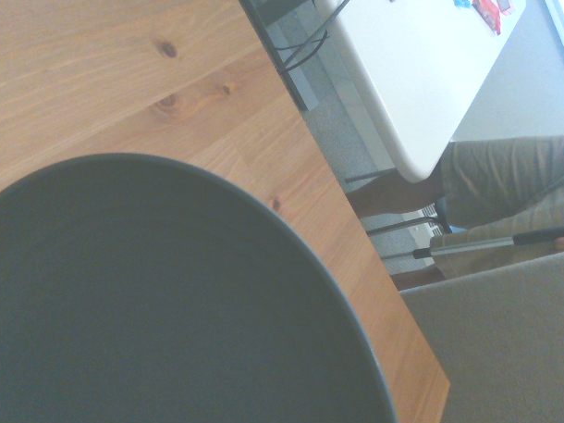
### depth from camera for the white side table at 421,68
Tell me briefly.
2.8 ft from the camera.

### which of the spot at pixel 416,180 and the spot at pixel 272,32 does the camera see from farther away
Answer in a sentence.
My answer is the spot at pixel 272,32.

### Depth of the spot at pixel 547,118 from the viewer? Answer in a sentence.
The camera is 7.4 ft from the spot at pixel 547,118.

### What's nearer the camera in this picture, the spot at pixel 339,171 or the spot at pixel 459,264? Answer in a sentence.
The spot at pixel 459,264 is nearer.

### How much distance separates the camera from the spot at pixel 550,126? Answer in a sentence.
The camera is 7.4 ft from the spot at pixel 550,126.

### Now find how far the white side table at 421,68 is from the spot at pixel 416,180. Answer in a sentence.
I'd say 0.7 ft.

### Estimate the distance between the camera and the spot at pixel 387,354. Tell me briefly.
About 1.8 ft from the camera.

